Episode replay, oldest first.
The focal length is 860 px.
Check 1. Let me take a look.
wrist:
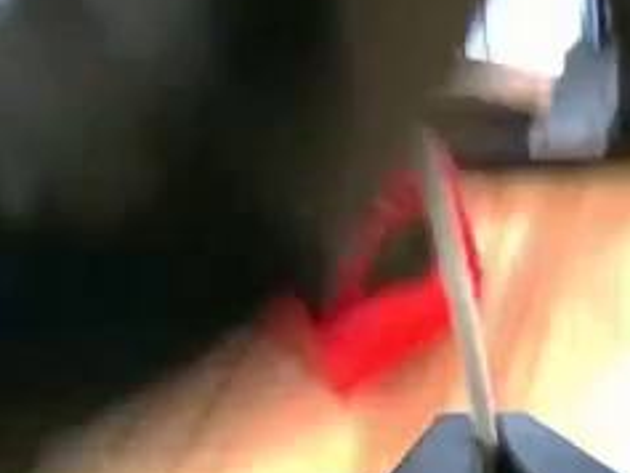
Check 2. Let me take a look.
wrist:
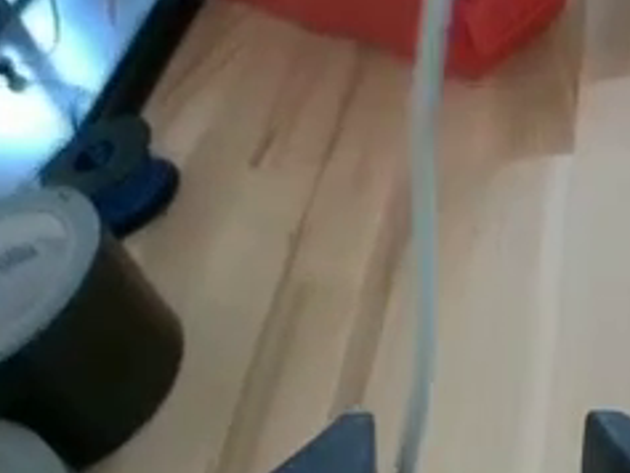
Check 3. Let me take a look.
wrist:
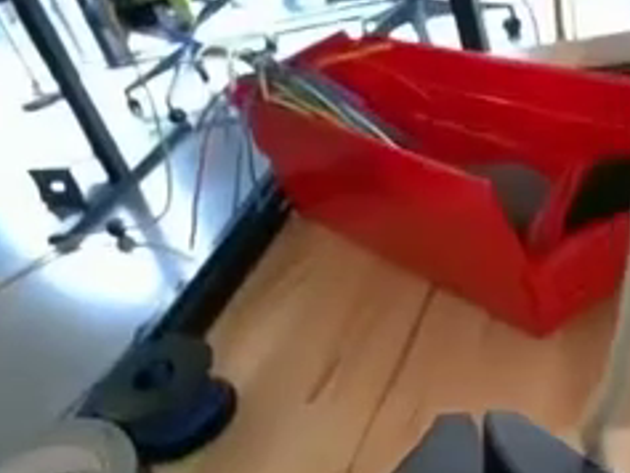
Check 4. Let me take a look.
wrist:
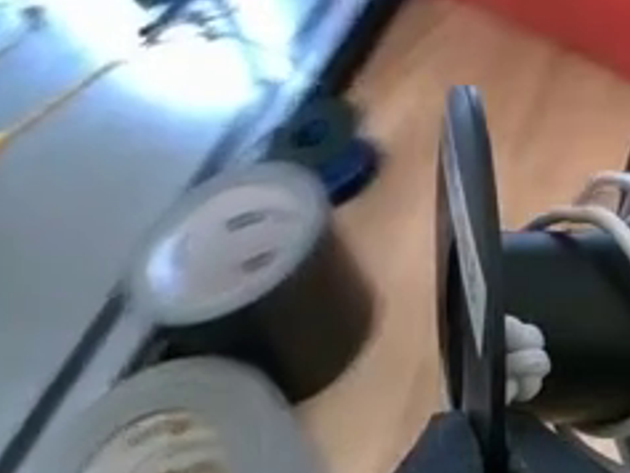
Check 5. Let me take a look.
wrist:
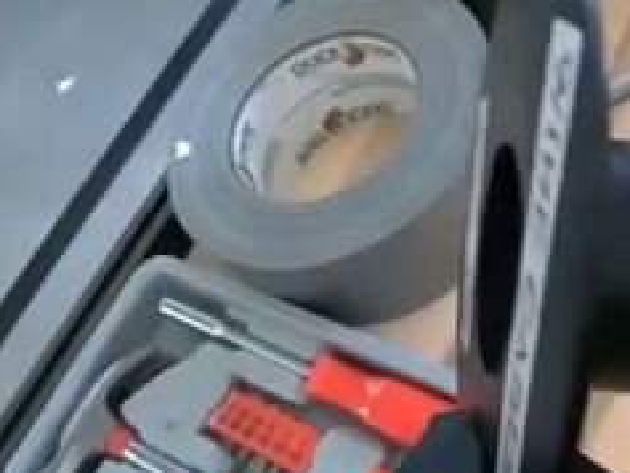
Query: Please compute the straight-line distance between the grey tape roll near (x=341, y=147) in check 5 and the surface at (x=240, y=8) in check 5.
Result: 1.687 m
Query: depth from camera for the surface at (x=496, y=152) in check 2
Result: 0.429 m
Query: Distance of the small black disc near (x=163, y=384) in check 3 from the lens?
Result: 0.482 m
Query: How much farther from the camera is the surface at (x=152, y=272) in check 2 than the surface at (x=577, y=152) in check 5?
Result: 0.391 m
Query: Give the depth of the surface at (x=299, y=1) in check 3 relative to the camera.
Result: 3.431 m
